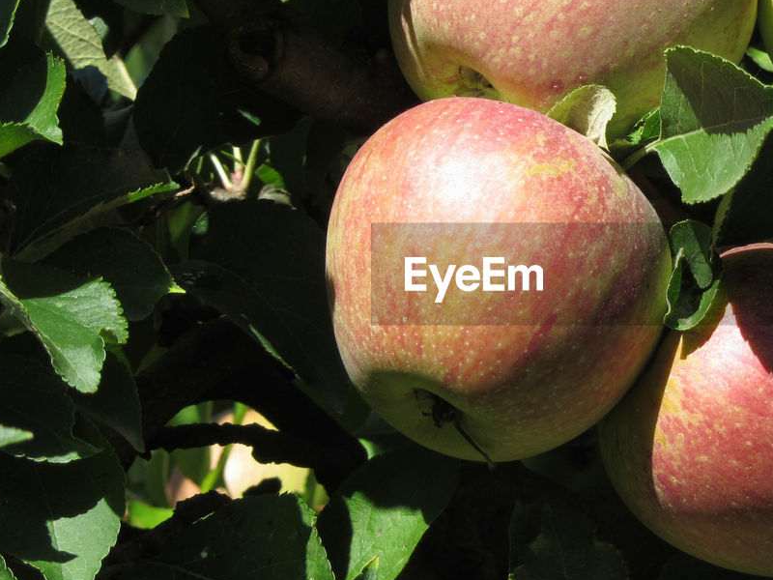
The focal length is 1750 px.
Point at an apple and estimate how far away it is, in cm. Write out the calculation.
Position in the image: (471, 247)
Edge pixels: (423, 104), (559, 444)
Size in the image = √((559 − 423)² + (444 − 104)²) = 366 px
True size ≈ 7.7 cm
Depth = focal length × true size ÷ size in the image = 1750 × 7.7 ÷ 366 = 36.8 cm
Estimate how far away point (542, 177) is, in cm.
36.4
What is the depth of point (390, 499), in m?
0.418
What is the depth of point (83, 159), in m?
0.392
